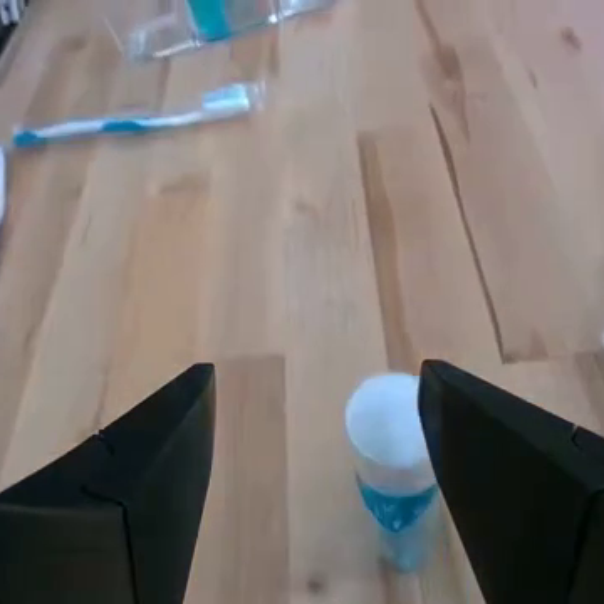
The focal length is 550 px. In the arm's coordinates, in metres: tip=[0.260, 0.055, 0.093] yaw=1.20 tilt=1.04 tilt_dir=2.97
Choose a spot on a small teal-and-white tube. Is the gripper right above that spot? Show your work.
Small teal-and-white tube: pixel (393, 457)
Going straight down, the gripper lands at: (359, 449)
Gap right in the picture ~ 0.008 m
Gap up in the picture ~ -0.003 m
Picture right, in the arm's axes = (cos(yaw), sin(yaw)) = (cos(1.20), sin(1.20)) = (0.362, 0.932)
Picture up, in the arm's axes = (-sin(yaw), cos(yaw)) = (-0.932, 0.362)
Move = gap right * picture right + gap up * picture up = 0.008 * (0.362, 0.932) + (-0.003) * (-0.932, 0.362) = (0.006, 0.006) m
New position = tip + move = (0.260, 0.055) + (0.006, 0.006) = (0.266, 0.061) m
Distance to move = sqrt(0.006**2 + 0.006**2) = 0.008 m
Lined up (within 0.02 m)? 0.008 < 0.02, so yes
